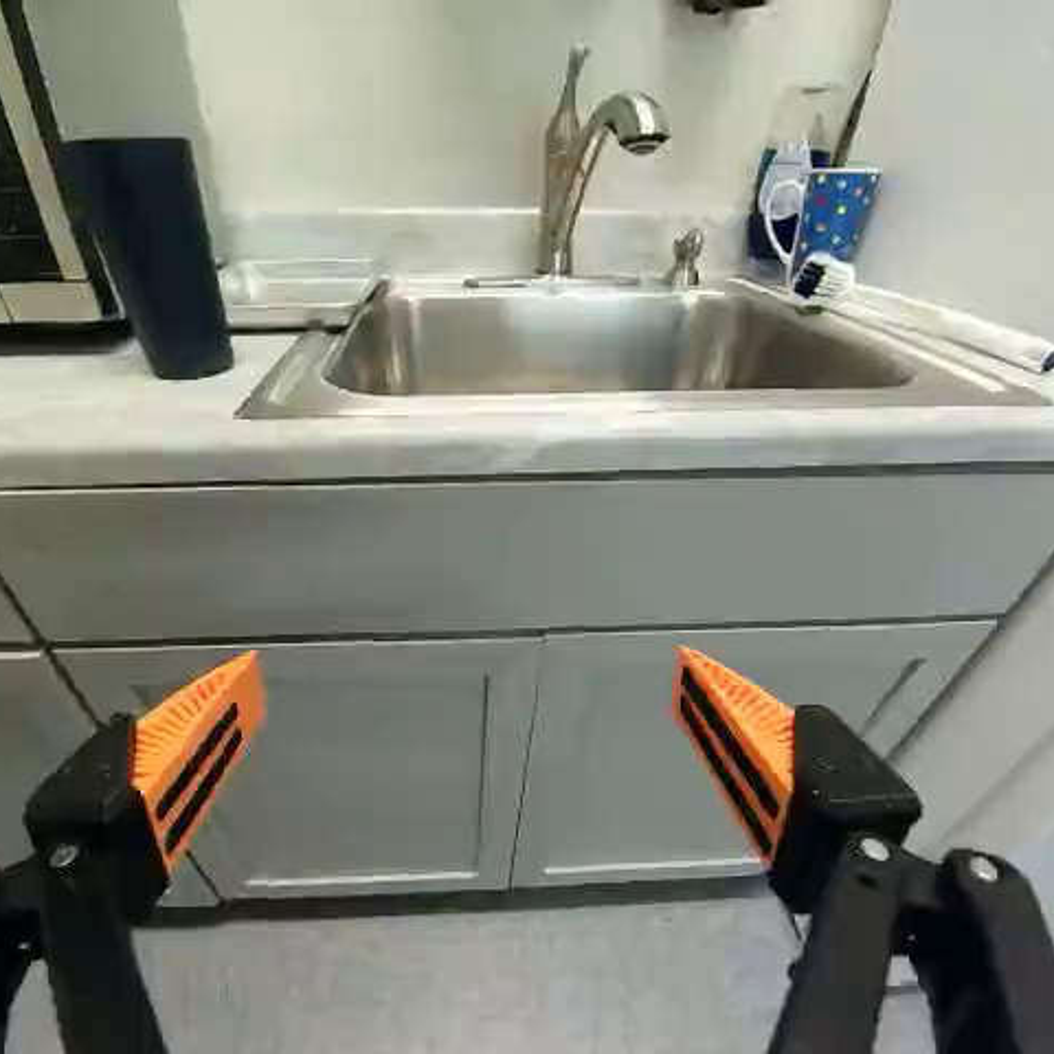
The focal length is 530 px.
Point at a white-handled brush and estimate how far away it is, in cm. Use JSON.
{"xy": [826, 279], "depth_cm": 60.0}
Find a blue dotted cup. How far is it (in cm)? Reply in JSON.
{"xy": [835, 196], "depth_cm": 66.5}
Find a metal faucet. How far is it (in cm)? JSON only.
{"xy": [626, 115], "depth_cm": 53.0}
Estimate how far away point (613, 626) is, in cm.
48.2
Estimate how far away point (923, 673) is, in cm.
54.3
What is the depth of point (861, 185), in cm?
65.2
